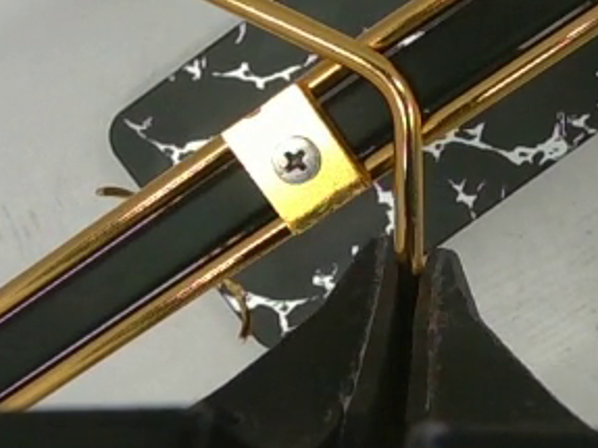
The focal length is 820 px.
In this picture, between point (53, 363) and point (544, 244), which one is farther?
point (544, 244)

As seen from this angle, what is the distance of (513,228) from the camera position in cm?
39.8

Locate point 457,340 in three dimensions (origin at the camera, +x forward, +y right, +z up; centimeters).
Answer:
(9.6, 1.9, -1.4)

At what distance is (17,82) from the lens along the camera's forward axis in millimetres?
424

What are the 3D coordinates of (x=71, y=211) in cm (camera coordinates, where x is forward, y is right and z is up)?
(43.1, -11.0, 0.7)

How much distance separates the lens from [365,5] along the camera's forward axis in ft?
1.228

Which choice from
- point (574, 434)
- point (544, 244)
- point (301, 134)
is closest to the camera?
point (574, 434)

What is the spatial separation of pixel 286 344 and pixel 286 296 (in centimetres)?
31.1

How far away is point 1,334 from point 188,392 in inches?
9.82

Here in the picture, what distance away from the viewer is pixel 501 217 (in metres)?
0.398

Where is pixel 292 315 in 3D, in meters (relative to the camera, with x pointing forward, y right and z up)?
(0.412, -0.002, -0.045)

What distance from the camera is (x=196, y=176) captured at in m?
0.186

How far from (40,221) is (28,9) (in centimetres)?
10.4

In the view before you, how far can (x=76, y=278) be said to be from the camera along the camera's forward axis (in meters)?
0.192

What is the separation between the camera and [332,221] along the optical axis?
395 mm

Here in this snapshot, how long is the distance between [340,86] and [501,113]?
20.7cm

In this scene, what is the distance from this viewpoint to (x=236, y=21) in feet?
1.310

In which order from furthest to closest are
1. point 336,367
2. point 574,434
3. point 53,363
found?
point 53,363 > point 336,367 > point 574,434

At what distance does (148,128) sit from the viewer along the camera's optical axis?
0.406 m

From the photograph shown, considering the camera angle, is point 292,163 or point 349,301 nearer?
point 349,301

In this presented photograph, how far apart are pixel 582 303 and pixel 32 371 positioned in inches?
11.22

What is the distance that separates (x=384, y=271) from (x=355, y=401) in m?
0.046

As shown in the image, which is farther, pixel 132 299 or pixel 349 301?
pixel 132 299
